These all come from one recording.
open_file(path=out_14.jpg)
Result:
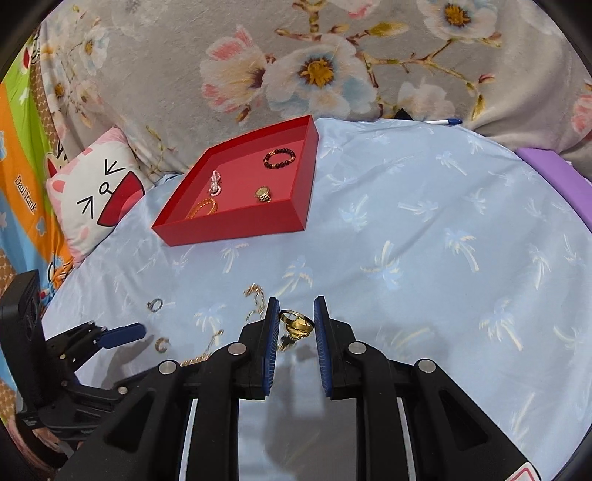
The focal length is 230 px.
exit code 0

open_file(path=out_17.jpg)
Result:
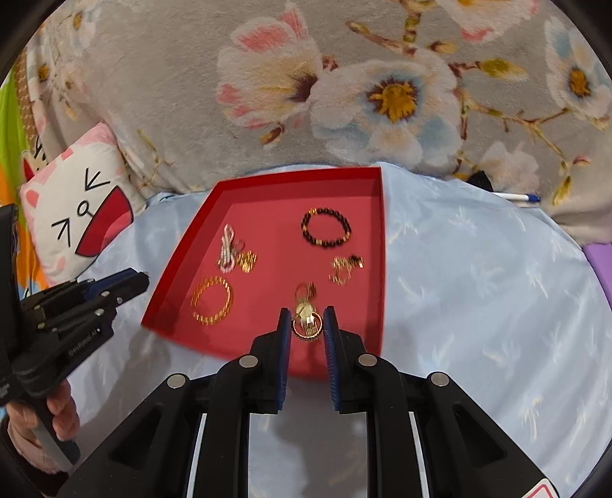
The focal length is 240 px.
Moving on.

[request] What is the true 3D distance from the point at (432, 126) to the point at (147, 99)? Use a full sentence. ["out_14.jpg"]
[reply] distance from the point at (432, 126) to the point at (147, 99) is roughly 661 millimeters
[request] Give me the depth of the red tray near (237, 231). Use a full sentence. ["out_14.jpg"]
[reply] From the look of it, the red tray near (237, 231) is 281 millimeters from the camera.
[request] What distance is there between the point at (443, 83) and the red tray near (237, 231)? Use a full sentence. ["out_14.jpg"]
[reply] The distance of the point at (443, 83) from the red tray near (237, 231) is about 460 millimeters.
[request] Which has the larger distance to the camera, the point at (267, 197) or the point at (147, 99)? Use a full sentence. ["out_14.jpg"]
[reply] Of the point at (267, 197) and the point at (147, 99), the one sitting further away is the point at (147, 99).
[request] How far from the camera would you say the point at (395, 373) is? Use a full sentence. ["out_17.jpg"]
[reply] From the look of it, the point at (395, 373) is 69 millimeters from the camera.
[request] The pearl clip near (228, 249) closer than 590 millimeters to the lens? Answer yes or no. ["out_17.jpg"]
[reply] yes
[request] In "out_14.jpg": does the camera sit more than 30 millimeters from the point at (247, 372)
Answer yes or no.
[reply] yes
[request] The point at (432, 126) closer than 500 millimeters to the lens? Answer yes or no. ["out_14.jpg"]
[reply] yes
